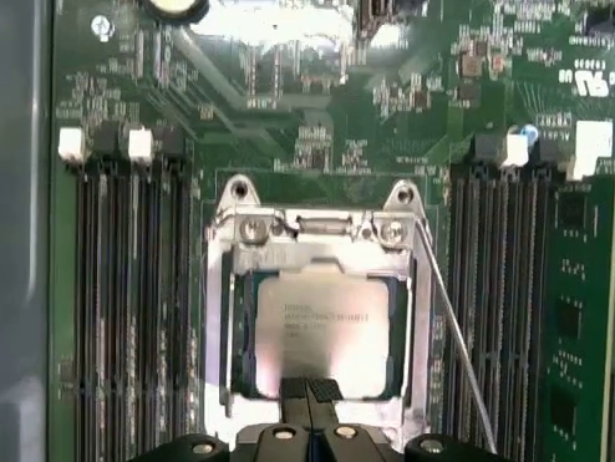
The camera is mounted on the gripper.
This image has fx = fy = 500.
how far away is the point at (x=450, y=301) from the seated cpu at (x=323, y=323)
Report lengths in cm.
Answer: 4.6 cm
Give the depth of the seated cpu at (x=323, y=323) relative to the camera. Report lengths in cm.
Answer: 16.4 cm
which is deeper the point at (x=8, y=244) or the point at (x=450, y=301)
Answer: The point at (x=450, y=301)
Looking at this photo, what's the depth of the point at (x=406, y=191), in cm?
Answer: 17.3 cm
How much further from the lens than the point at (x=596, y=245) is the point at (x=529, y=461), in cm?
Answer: 2.7 cm
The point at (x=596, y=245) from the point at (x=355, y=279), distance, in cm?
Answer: 7.3 cm
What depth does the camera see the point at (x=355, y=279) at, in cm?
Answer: 16.5 cm
